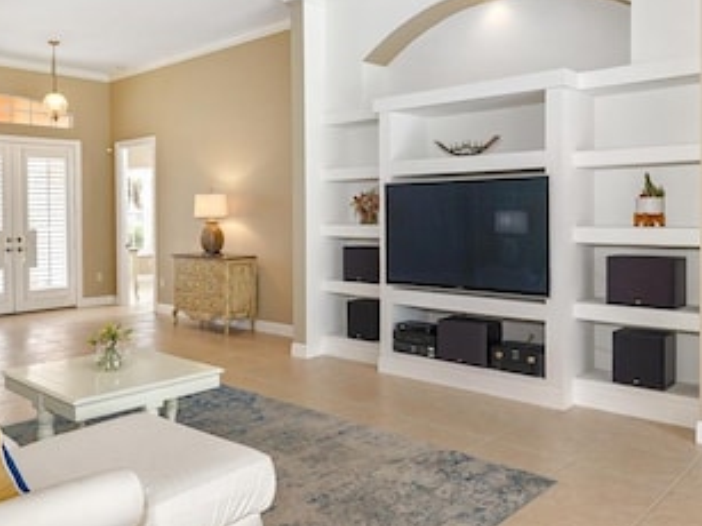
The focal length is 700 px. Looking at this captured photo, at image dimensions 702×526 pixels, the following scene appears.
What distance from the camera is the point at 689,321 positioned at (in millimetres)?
4305

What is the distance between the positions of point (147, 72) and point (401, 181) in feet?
16.1

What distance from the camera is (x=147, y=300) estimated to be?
405 inches

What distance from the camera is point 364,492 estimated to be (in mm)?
3351

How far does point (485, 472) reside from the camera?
364cm

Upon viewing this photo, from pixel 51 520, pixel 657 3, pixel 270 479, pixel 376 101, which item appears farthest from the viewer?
pixel 376 101

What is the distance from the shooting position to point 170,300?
8.84m

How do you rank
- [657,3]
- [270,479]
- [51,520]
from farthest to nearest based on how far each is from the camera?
1. [657,3]
2. [270,479]
3. [51,520]

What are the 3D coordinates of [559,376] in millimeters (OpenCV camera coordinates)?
(1337, 727, 4748)

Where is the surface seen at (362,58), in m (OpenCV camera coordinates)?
(0.08, -1.75, 5.94)

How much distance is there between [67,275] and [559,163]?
6.96 metres

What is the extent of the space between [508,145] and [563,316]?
147 centimetres

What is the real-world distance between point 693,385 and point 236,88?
5359 millimetres

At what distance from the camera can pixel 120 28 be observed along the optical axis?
7.18m

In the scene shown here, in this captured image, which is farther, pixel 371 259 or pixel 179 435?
pixel 371 259

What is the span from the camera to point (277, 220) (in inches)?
294

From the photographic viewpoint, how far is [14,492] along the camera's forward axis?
1823mm

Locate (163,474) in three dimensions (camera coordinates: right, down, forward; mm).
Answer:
(-599, 665, 2228)

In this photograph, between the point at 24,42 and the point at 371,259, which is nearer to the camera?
the point at 371,259

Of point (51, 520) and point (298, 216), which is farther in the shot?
point (298, 216)

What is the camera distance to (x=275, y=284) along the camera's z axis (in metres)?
7.50

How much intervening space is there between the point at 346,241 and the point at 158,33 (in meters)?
3.23

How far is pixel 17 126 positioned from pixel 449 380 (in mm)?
6515
